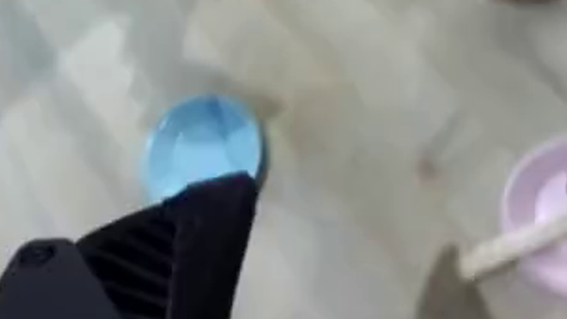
the spot at pixel (x=443, y=153) distance to camera: 0.376 metres
3D distance between the spot at pixel (x=297, y=285) and the spot at pixel (x=110, y=72): 0.197 metres
the spot at pixel (x=297, y=285) depth value: 0.400 metres
the spot at pixel (x=46, y=167) depth from viewpoint: 0.492 metres
the spot at pixel (x=401, y=225) distance to camera: 0.379 metres
camera-nearest of the spot at pixel (x=541, y=27) and the spot at pixel (x=110, y=72): the spot at pixel (x=541, y=27)
the spot at pixel (x=154, y=12) depth estimate: 0.479 metres
